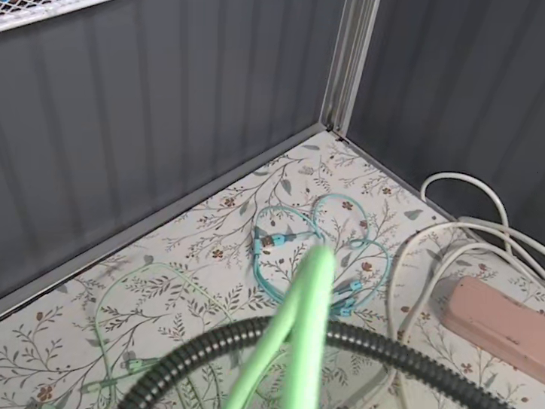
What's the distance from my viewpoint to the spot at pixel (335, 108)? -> The camera is 90.6 centimetres from the spot at pixel (335, 108).
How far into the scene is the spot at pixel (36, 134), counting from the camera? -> That's 52.7 centimetres.
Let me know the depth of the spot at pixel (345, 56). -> 84.8 centimetres or so.
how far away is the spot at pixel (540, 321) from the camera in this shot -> Maybe 61.7 centimetres.
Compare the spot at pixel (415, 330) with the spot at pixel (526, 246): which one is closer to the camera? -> Looks like the spot at pixel (415, 330).
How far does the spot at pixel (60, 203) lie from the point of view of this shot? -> It's about 59.7 centimetres away.
